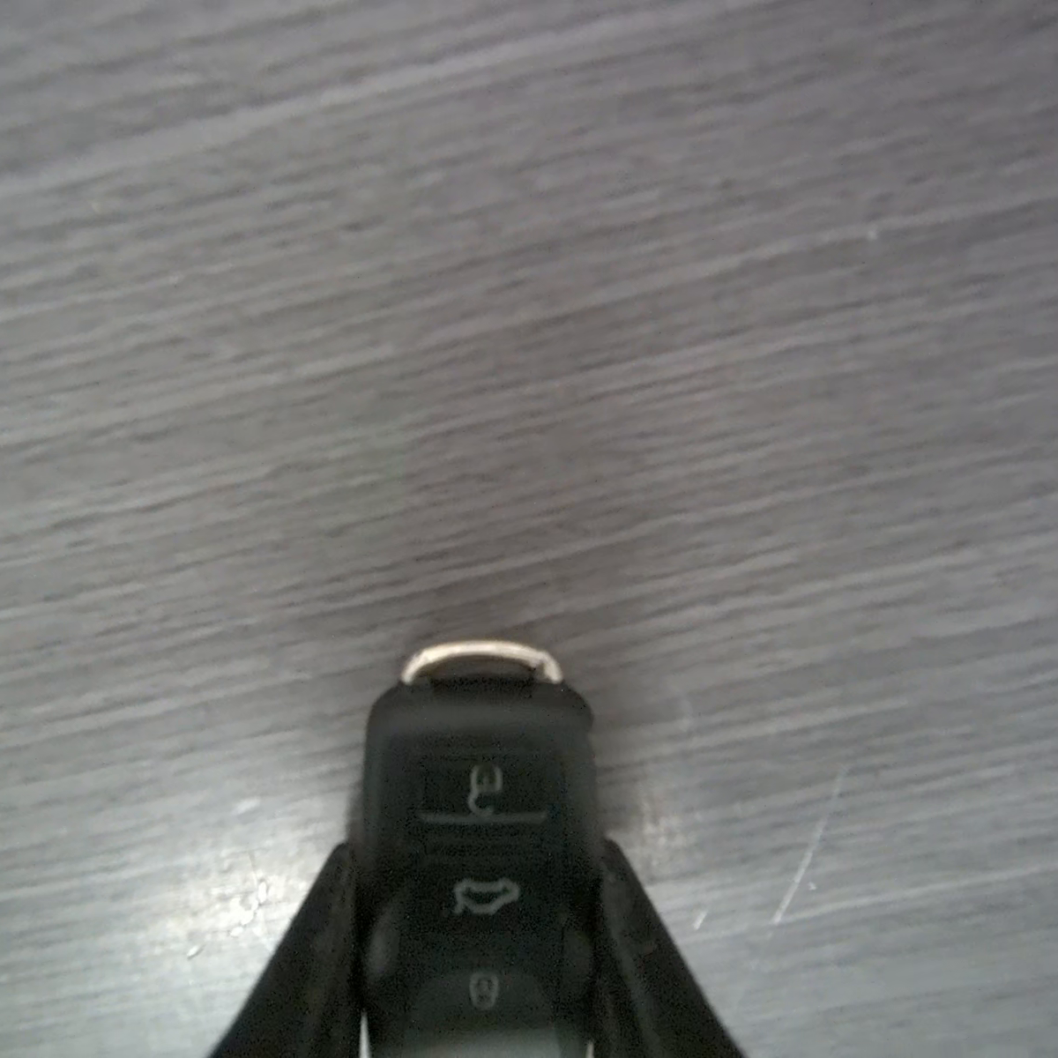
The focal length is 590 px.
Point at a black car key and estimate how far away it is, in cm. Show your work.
Pixel: (480, 828)
Edge pixels: (354, 849), (601, 849)
Span in pixels = 601 - 354 = 247 px
Real span ≈ 3.2 cm
Depth = focal length * real span / span in pixels = 590 * 3.2 / 247 = 7.6 cm
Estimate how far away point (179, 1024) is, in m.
0.103
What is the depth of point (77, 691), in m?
0.092
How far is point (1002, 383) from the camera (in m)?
0.084
